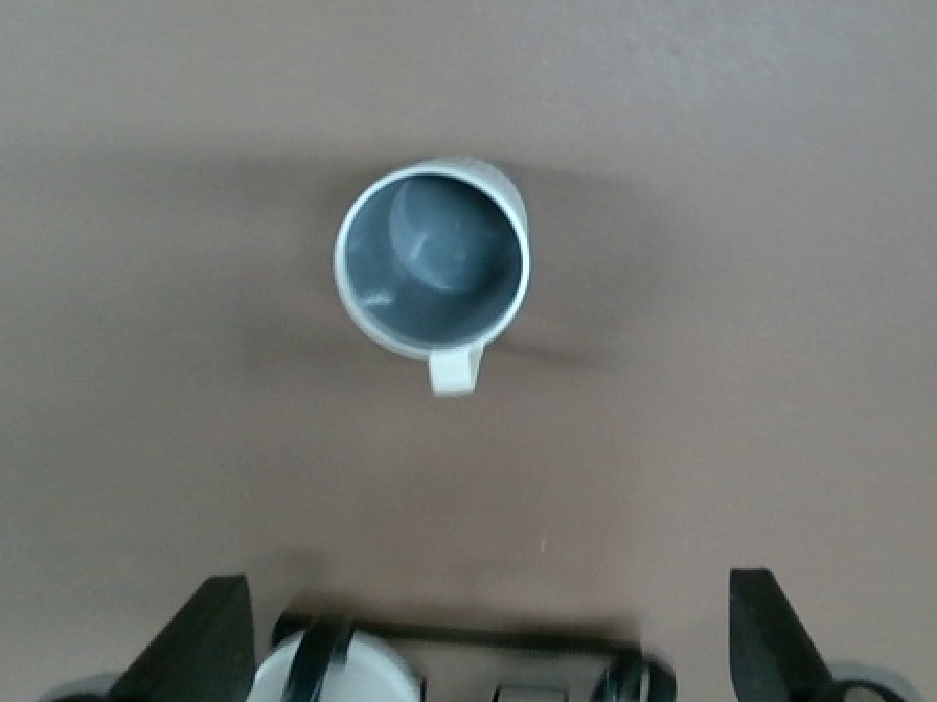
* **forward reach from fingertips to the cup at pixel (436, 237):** 11 in.
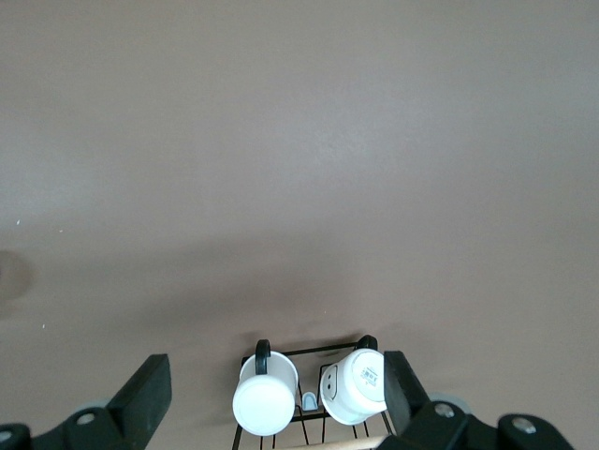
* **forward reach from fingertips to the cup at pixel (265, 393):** 12 in.
